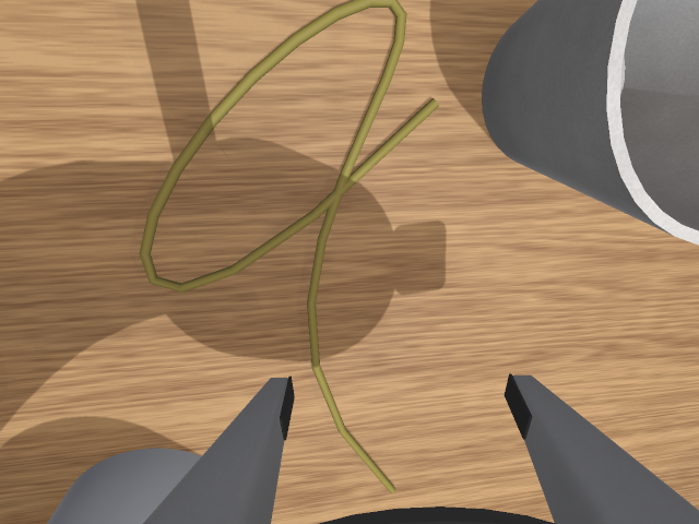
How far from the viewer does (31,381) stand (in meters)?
0.16

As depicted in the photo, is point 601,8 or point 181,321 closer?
point 601,8

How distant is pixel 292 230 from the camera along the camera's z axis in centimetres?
14.9

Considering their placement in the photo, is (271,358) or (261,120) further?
(271,358)

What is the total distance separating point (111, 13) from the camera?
0.397ft

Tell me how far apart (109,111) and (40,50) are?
0.084 feet

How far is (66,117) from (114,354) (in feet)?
0.32

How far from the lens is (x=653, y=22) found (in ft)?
0.42

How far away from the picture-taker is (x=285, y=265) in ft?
0.52

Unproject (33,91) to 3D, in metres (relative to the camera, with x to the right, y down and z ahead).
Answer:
(-0.108, -0.058, 0.125)

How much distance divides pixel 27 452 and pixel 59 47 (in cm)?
17.4

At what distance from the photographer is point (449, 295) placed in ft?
0.57

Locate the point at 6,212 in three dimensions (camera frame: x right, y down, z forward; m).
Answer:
(-0.127, -0.018, 0.136)

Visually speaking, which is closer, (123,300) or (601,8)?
(601,8)

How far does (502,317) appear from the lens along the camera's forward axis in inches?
7.14

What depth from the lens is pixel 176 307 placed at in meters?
0.16

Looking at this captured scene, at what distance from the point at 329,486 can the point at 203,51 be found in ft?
0.70
